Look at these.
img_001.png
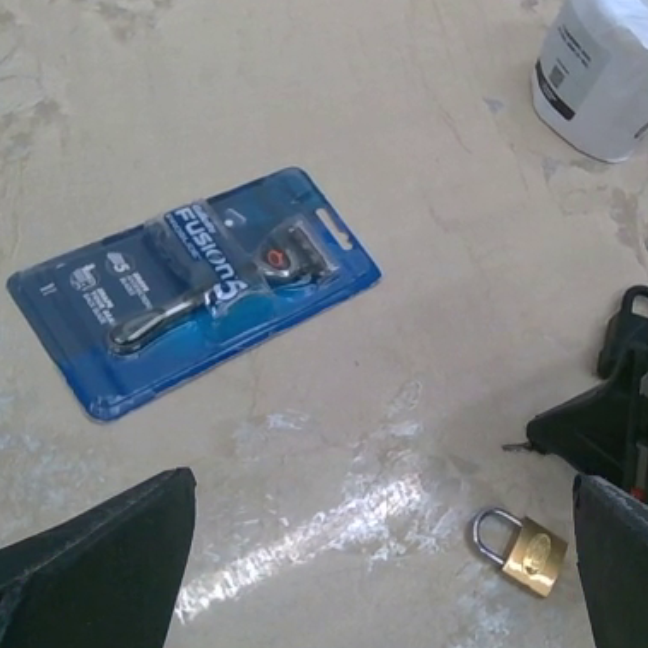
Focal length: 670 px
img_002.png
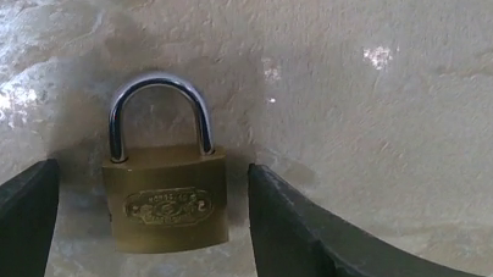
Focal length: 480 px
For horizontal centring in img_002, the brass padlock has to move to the right.
